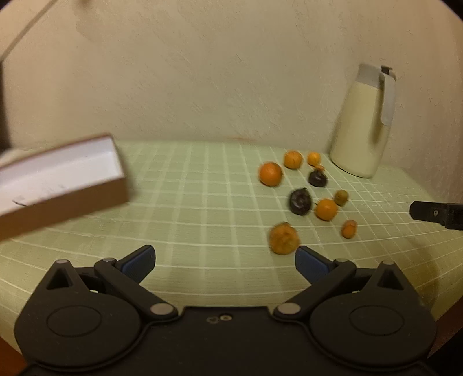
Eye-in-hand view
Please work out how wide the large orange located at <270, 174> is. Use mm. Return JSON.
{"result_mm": 38}
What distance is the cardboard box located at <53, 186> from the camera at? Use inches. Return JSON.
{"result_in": 11.4}
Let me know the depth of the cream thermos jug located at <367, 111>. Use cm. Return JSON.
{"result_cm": 35.5}
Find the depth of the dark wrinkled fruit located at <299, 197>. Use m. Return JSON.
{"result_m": 0.295}
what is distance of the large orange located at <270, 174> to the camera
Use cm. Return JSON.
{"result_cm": 33.9}
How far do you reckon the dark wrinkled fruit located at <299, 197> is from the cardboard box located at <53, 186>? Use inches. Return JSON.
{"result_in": 16.1}
